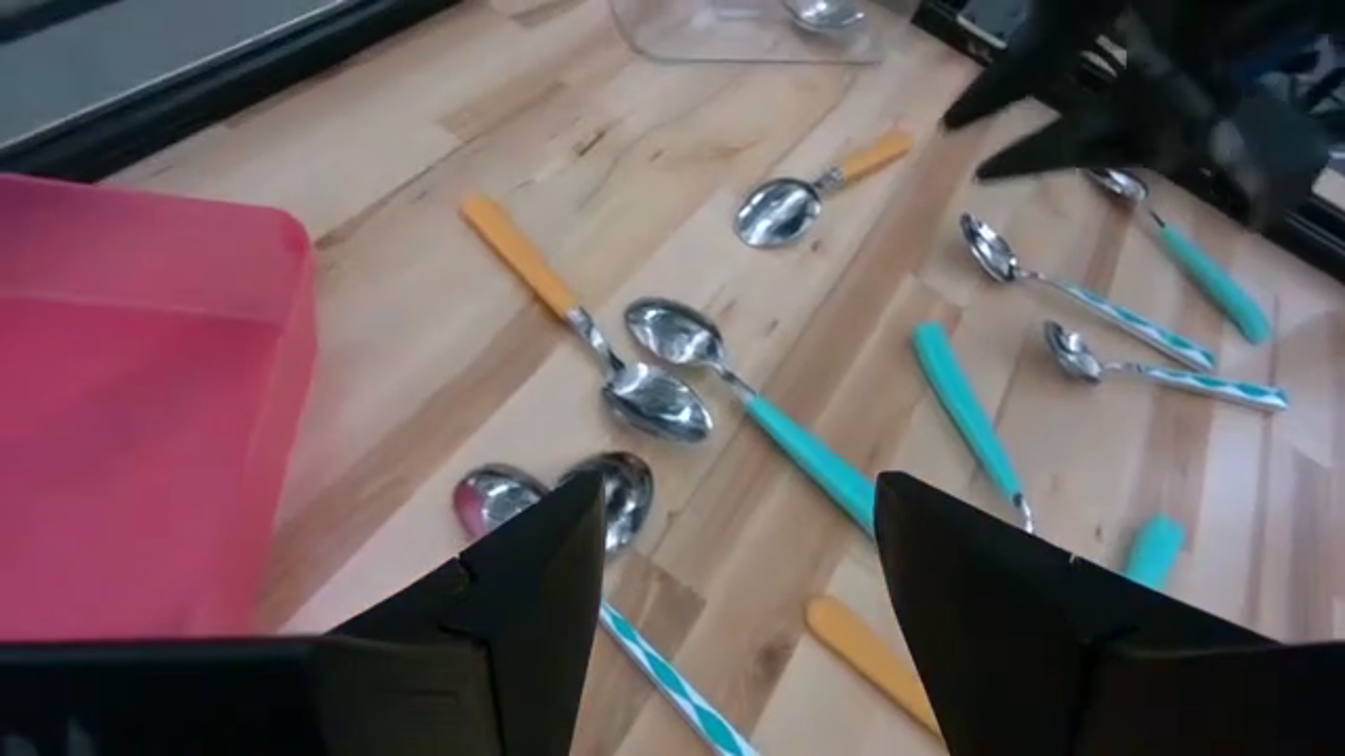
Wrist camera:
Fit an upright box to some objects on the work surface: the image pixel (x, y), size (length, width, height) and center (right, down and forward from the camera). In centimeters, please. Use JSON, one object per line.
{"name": "spoon with orange handle", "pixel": [650, 400], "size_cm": [18.8, 3.2, 1.8], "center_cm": [-5.3, -3.2, 35.1]}

